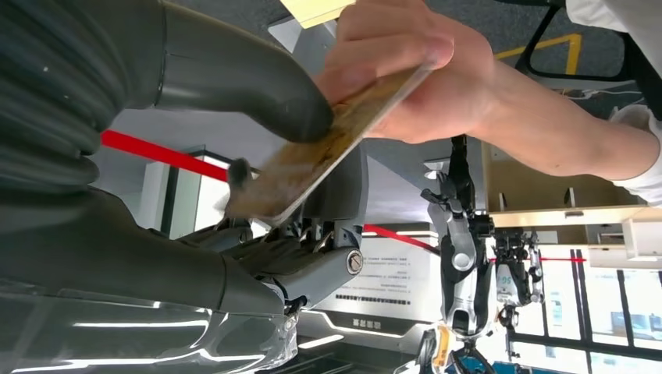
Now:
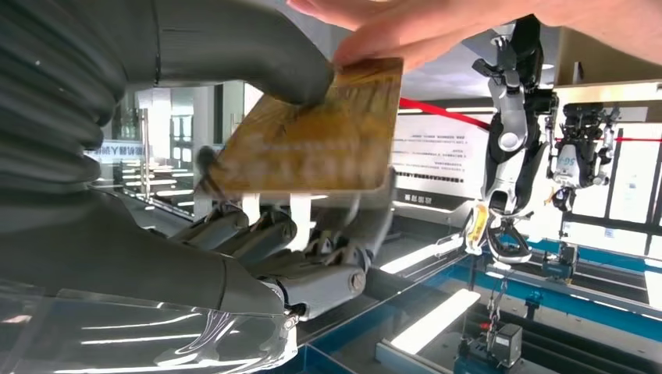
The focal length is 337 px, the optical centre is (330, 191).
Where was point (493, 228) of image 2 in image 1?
[457, 351]
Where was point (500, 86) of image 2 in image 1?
[446, 211]
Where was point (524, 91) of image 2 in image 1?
[467, 216]
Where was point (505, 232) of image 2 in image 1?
[469, 355]
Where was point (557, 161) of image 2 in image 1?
[495, 280]
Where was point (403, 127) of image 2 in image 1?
hidden
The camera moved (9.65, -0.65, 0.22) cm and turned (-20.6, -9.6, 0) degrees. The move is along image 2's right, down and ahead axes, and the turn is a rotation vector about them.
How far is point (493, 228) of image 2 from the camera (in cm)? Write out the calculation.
Same point in image 1: (457, 351)
Lens distortion: small
Without the rotation = (457, 351) rotated by (20.6, 9.6, 0) degrees = (510, 226)
Parallax in x = 510 − 493 = 17 px
Pixels from centre = 510 − 330 = 180 px
Depth = (focal length × move right − pixels from centre × move ahead) ÷ parallax = (337 × 9.65 − 180 × 0.22) ÷ 17 = (3252.05 − 39.6) ÷ 17 = 3212.45 ÷ 17 = 189.0 cm
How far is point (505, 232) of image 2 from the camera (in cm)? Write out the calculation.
Same point in image 1: (469, 355)
Lens distortion: small
Without the rotation = (469, 355) rotated by (20.6, 9.6, 0) degrees = (522, 230)
Parallax in x = 522 − 505 = 17 px
Pixels from centre = 522 − 330 = 192 px
Depth = (focal length × move right − pixels from centre × move ahead) ÷ parallax = (337 × 9.65 − 192 × 0.22) ÷ 17 = (3252.05 − 42.24) ÷ 17 = 3209.81 ÷ 17 = 188.8 cm
